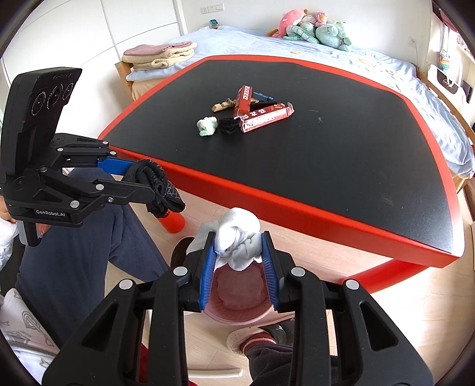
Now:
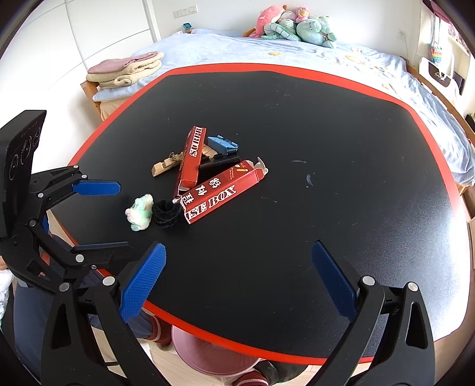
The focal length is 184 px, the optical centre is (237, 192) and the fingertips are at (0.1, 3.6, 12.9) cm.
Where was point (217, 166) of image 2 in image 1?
[262, 104]
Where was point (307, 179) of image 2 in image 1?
[319, 119]
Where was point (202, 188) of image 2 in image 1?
[254, 112]
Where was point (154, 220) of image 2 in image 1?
[220, 126]
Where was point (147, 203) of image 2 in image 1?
[213, 120]
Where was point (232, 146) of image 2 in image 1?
[270, 98]
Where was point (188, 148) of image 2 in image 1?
[241, 95]
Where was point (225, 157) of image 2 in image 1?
[266, 102]
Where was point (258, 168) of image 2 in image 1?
[288, 107]
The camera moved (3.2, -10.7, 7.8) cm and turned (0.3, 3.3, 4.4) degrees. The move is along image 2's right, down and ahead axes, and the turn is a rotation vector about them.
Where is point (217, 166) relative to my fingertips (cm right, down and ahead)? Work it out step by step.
Same point in image 1: (262, 104)
Lens distortion: too large to triangulate
Estimated depth ≈ 17.4 cm
Right of the camera = (x - centre x) × depth / focal length = (217 - 237) × 17.4 / 184 = -1.9 cm
Down from the camera = (y - centre y) × depth / focal length = (166 - 192) × 17.4 / 184 = -2.5 cm
From the fingertips = (right, down, depth) - fingertips = (-1.9, -2.5, 17.4) - (0.1, 3.6, 12.9) = (-2.0, -6.1, 4.5) cm
Is that point where the fingertips would close? no
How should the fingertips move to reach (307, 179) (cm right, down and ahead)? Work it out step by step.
Same point in image 1: (319, 119)
Lens distortion: too large to triangulate
Estimated depth ≈ 17.5 cm
Right of the camera ≈ 7.1 cm
Down from the camera ≈ -1.3 cm
From the fingertips = (right, down, depth) - fingertips = (7.1, -1.3, 17.5) - (0.1, 3.6, 12.9) = (7.0, -4.9, 4.6) cm
Is that point where the fingertips would close? no
